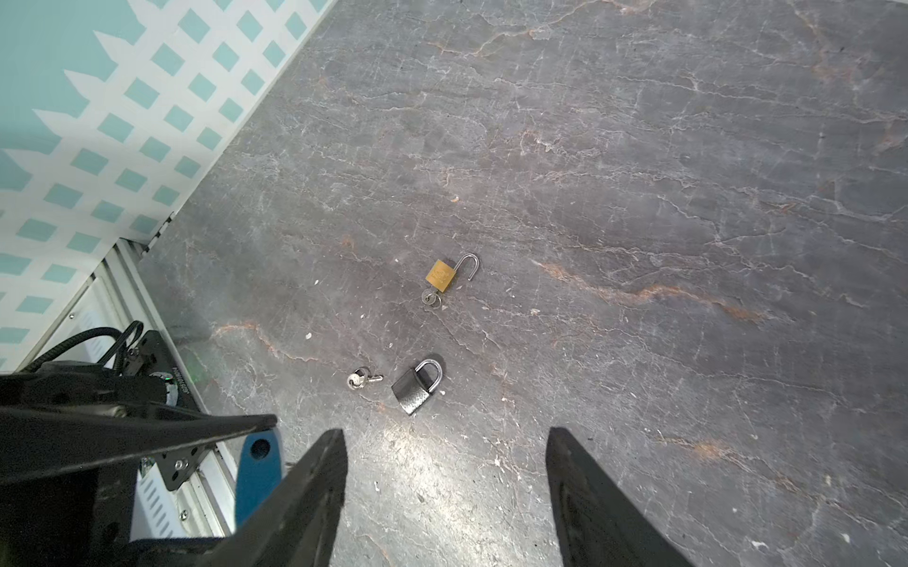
1. Using screen coordinates where y increases downward, is the dy needed to move a cursor from the brass padlock located at [440, 276] to the dark padlock located at [411, 392] negative or positive?
A. negative
B. positive
B. positive
2. Measuring in pixels up from the bottom edge of the photo, is the dark padlock located at [411, 392] at a greater height than the brass padlock located at [440, 276]?
A. yes
B. no
B. no
